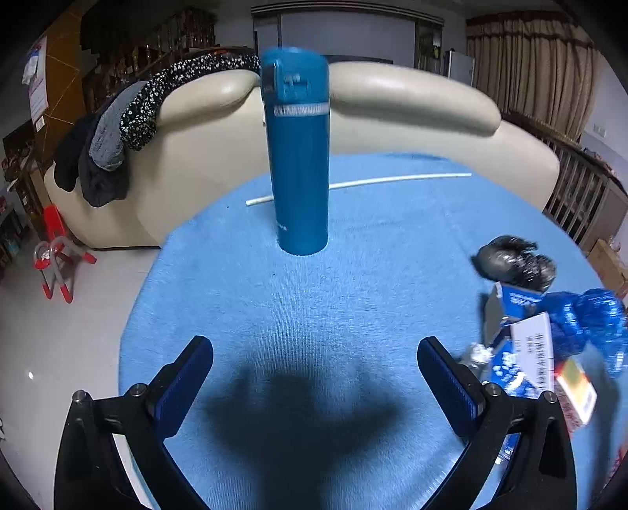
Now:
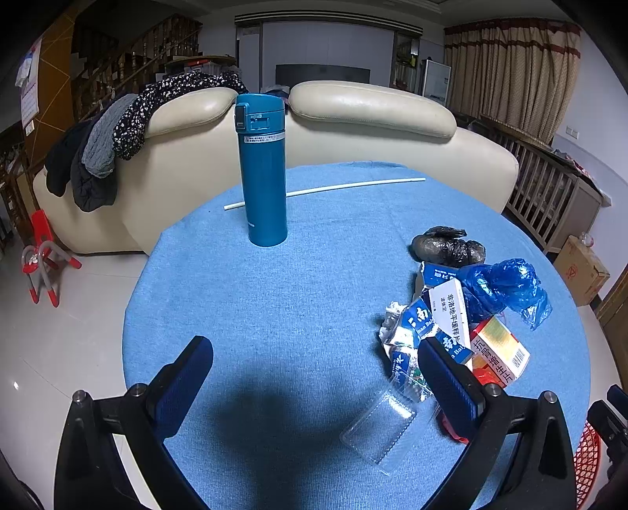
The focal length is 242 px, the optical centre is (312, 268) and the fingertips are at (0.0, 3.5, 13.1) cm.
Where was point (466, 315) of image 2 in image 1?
[553, 360]
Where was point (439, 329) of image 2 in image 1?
[524, 377]
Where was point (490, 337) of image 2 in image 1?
[566, 381]
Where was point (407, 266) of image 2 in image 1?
[474, 285]
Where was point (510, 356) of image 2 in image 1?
[581, 400]
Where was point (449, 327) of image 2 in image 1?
[534, 374]
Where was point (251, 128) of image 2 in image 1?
[285, 96]
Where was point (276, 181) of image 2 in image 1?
[317, 168]
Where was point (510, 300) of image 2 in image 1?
[596, 341]
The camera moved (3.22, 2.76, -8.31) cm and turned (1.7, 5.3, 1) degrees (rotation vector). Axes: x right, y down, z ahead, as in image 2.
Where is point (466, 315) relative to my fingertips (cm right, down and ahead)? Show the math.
Same point in image 1: (553, 360)
Lens distortion: too large to triangulate
Depth by eye ≈ 21.2 cm
Right of the camera ≈ 16.0 cm
Down from the camera ≈ 4.9 cm
From the fingertips = (right, down, depth) − fingertips = (16.0, 4.9, 21.2) − (0.0, 3.5, 13.1) = (16.0, 1.4, 8.1) cm
Would closing now pinch that exact spot? no
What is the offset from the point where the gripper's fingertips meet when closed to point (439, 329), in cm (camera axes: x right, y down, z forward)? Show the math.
Same point in image 1: (524, 377)
Lens distortion: too large to triangulate
Depth by eye ≈ 21.8 cm
Right of the camera ≈ 13.0 cm
Down from the camera ≈ 6.2 cm
From the fingertips = (right, down, depth) − fingertips = (13.0, 6.2, 21.8) − (0.0, 3.5, 13.1) = (13.0, 2.7, 8.7) cm
Would closing now pinch that exact spot? no
